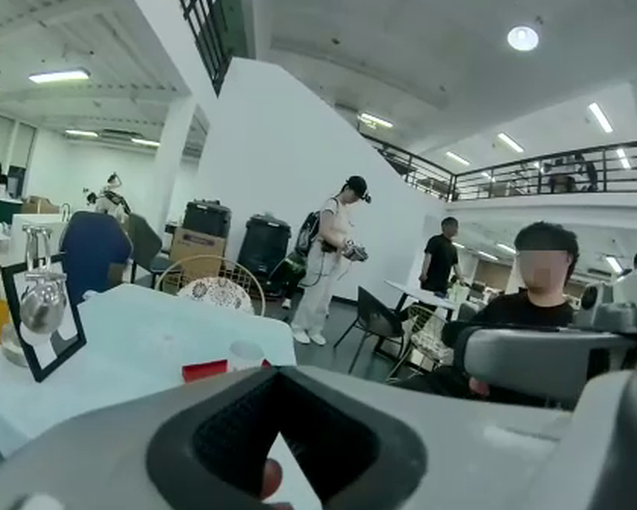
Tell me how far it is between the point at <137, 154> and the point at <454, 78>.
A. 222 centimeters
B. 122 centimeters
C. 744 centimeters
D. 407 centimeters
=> C. 744 centimeters
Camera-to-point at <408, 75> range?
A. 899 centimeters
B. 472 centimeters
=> B. 472 centimeters
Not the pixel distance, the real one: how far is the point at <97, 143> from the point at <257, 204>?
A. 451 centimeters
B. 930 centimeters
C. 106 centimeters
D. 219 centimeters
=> A. 451 centimeters
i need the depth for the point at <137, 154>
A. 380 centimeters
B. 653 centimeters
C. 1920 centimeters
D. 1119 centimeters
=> A. 380 centimeters
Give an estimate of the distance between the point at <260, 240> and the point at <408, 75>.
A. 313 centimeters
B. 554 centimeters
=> B. 554 centimeters
